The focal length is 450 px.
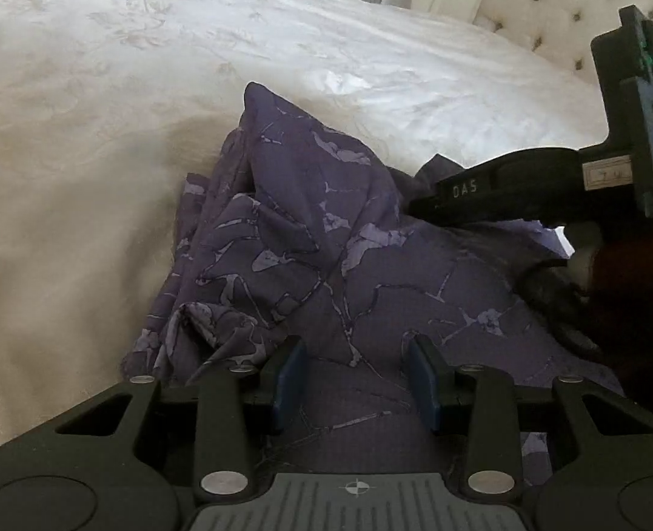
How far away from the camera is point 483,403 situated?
8.5 cm

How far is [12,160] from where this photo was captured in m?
0.214

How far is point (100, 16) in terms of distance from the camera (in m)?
0.434

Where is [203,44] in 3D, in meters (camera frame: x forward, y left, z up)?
(0.467, 0.145, 0.252)

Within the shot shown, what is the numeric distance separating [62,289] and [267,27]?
1.892 feet

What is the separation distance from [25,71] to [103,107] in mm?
92

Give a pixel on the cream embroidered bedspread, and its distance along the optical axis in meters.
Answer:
[28, 132], 0.238 meters

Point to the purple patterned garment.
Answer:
(300, 241)

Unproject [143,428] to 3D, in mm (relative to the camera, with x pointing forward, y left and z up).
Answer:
(78, 35, -31)

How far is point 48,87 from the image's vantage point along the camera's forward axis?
28.4 centimetres

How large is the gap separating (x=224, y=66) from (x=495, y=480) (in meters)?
0.460

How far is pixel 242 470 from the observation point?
6.6cm

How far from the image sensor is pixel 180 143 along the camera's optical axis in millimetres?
287

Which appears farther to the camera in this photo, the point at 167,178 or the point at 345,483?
the point at 167,178

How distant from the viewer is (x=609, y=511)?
48 millimetres

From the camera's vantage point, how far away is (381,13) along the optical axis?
1.090 meters

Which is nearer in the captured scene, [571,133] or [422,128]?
[422,128]

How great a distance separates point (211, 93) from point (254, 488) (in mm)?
371

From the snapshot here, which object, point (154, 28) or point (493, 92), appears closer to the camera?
point (154, 28)
